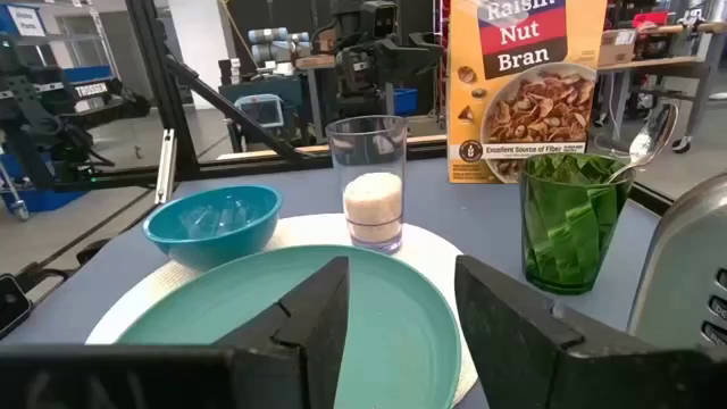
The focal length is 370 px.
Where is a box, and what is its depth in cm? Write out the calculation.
Location: (524, 41)
Opposite edges: (449, 91), (592, 91)
Apparent size = 592 − 449 = 143 px
Physical size ≈ 19.9 cm
Distance = focal length × physical size ÷ apparent size = 370 × 19.9 ÷ 143 = 51.5 cm
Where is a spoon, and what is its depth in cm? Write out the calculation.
Location: (652, 138)
Opposite edges: (634, 139), (656, 155)
Apparent size = √((656 − 634)² + (155 − 139)²) = 27 px
Physical size ≈ 2.2 cm
Distance = focal length × physical size ÷ apparent size = 370 × 2.2 ÷ 27 = 30.1 cm
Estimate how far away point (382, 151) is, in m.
0.355
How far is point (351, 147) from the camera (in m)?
0.356
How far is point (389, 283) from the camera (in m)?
0.339
